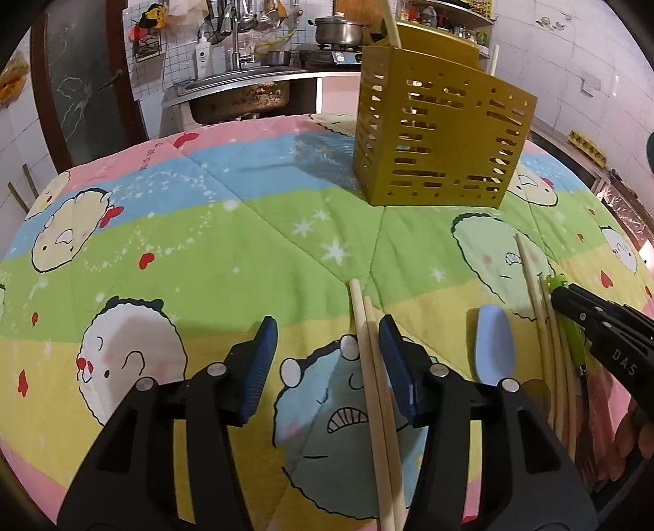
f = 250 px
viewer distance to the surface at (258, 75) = 74.5 cm
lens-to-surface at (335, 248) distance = 16.9 cm
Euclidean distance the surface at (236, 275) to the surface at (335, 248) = 6.7 cm
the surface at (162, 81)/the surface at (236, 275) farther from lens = the surface at (162, 81)
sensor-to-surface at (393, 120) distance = 15.3 cm
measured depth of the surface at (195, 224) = 17.9 cm
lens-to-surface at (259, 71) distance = 90.7 cm
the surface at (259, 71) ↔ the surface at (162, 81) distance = 56.1 cm
